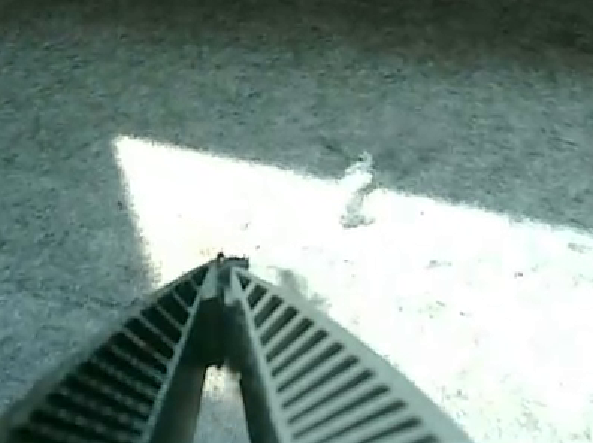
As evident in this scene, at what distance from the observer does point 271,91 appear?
343 mm

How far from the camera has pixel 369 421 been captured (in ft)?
0.296

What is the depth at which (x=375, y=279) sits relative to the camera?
260 mm

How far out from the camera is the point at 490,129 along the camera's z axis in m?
0.324

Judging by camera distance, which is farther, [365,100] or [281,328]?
[365,100]

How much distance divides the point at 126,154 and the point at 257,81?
0.084m

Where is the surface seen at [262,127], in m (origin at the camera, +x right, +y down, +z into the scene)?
(-0.016, -0.045, 0.323)

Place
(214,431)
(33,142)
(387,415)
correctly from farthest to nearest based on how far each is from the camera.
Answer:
(33,142), (214,431), (387,415)

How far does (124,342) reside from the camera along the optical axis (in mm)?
108

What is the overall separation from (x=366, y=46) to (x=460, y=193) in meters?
0.120

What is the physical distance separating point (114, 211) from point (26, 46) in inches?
5.97

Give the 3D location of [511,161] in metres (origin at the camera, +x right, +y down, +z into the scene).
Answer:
(0.095, -0.027, 0.308)

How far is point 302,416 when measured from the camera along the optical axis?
9.4 cm

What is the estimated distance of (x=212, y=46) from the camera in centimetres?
37.2

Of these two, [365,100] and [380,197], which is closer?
[380,197]

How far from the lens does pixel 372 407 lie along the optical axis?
9.2cm

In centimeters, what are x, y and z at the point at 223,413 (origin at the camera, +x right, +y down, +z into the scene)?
(-2.4, 6.2, 22.0)

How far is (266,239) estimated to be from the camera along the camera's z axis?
27.2 centimetres

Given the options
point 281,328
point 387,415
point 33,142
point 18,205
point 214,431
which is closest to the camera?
point 387,415

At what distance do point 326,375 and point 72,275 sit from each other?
18.3cm

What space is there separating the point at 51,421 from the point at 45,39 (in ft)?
1.107

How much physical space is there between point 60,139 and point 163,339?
0.758ft

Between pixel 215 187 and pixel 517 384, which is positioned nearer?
pixel 517 384
